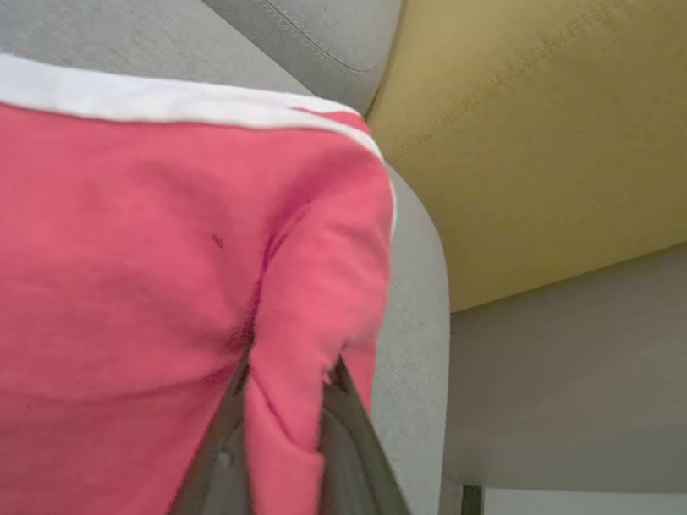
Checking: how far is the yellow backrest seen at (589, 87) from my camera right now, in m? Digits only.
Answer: 0.371
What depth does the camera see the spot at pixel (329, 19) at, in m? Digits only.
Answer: 0.450
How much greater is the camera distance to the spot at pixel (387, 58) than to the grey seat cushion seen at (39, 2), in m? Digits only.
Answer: 0.348
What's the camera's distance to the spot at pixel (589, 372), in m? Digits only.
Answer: 0.509
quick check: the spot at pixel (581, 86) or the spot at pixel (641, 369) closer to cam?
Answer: spot at pixel (581, 86)
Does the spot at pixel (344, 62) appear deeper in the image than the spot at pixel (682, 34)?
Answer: Yes.
